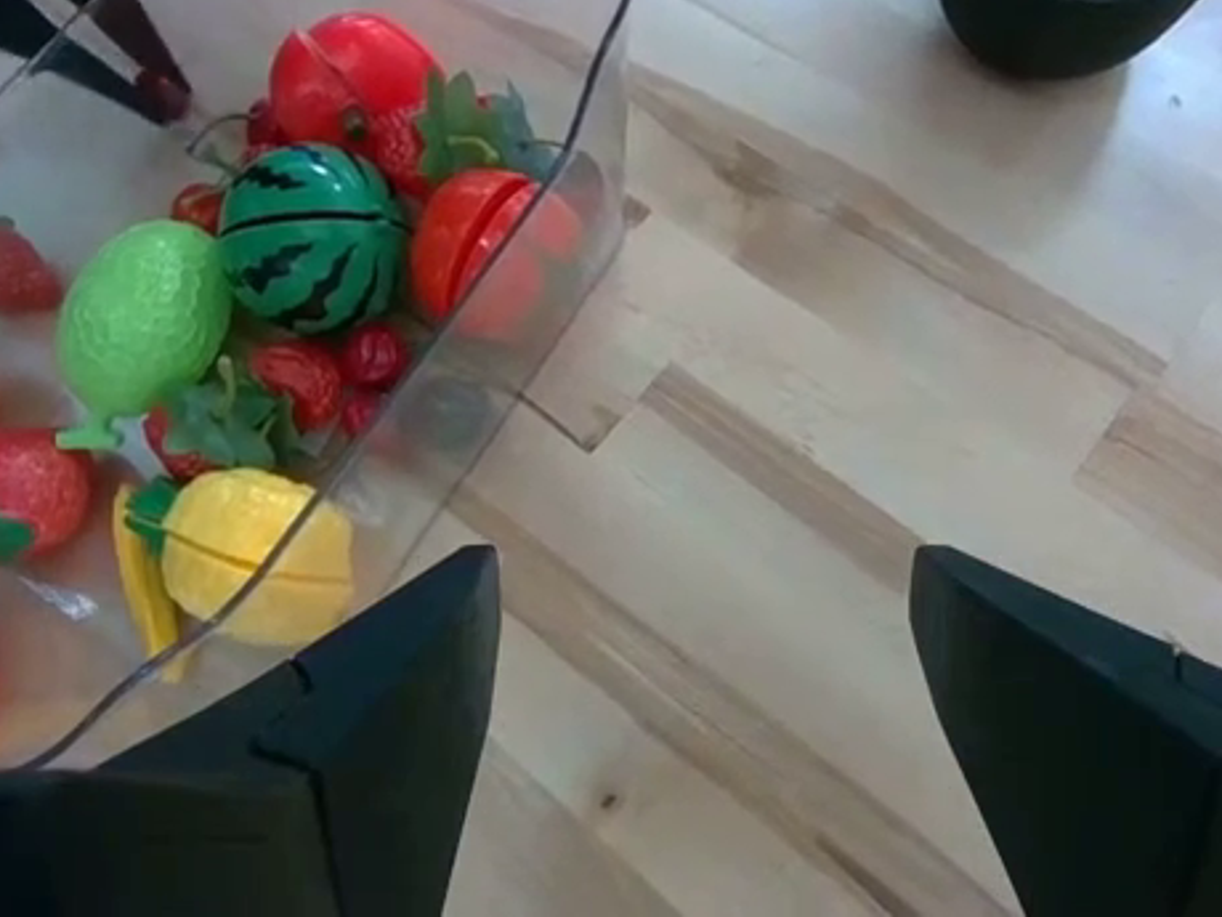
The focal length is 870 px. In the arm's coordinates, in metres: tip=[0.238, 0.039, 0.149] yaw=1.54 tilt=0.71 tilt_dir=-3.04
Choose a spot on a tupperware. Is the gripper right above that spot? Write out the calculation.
Tupperware: pixel (498, 306)
Spot straight below the gripper: (746, 678)
Error right in the image ≈ -0.066 m
Error up in the image ≈ 0.099 m
Image right, in the arm's axes = (cos(yaw), sin(yaw)) = (cos(1.54), sin(1.54)) = (0.031, 1.000)
Image up, in the arm's axes = (-sin(yaw), cos(yaw)) = (-1.000, 0.031)
Move = error right × image right + error up × image up = -0.066 × (0.031, 1.000) + 0.099 × (-1.000, 0.031) = (-0.101, -0.063) m
New position = tip + move = (0.238, 0.039) + (-0.101, -0.063) = (0.137, -0.024) m
Distance to move = √((-0.101)² + (-0.063)²) = 0.119 m
Lined up (within 0.02 m)? 0.119 ≥ 0.02, so no
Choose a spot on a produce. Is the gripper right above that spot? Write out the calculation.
Produce: pixel (306, 235)
Spot straight below the gripper: (746, 678)
Error right in the image ≈ -0.129 m
Error up in the image ≈ 0.128 m
Image right, in the arm's axes = (cos(yaw), sin(yaw)) = (cos(1.54), sin(1.54)) = (0.031, 1.000)
Image up, in the arm's axes = (-sin(yaw), cos(yaw)) = (-1.000, 0.031)
Move = error right × image right + error up × image up = -0.129 × (0.031, 1.000) + 0.128 × (-1.000, 0.031) = (-0.132, -0.125) m
New position = tip + move = (0.238, 0.039) + (-0.132, -0.125) = (0.106, -0.086) m
Distance to move = √((-0.132)² + (-0.125)²) = 0.182 m
Lined up (within 0.02 m)? 0.182 ≥ 0.02, so no
